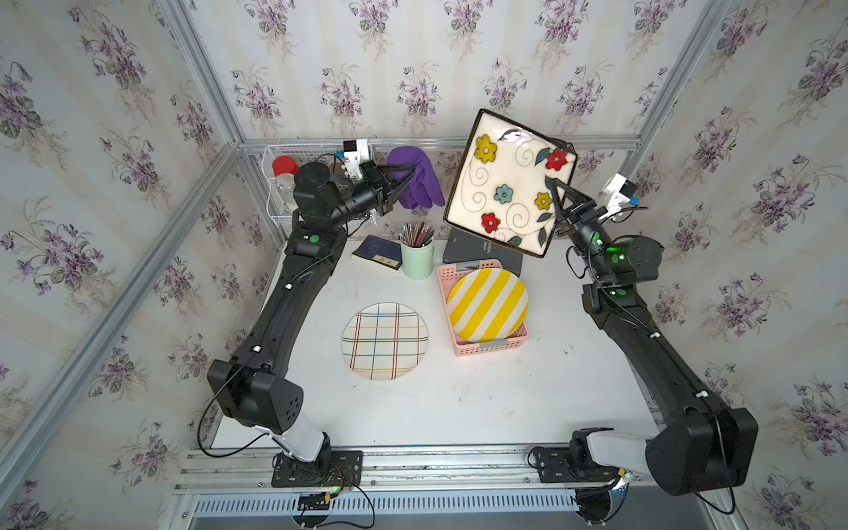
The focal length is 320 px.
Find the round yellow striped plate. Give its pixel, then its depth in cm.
(483, 305), 98.7 cm
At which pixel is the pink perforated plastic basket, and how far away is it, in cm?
(448, 273), 105.9 cm
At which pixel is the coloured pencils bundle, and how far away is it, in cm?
(413, 236), 105.7 cm
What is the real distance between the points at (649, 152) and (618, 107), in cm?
17.1
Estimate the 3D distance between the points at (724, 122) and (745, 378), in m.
0.57
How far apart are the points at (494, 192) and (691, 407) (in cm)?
41.7
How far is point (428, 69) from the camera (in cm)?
84.6
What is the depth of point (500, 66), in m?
0.84
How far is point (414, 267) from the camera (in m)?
1.09
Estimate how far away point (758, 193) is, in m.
0.66
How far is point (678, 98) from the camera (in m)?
0.85
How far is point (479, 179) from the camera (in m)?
0.57
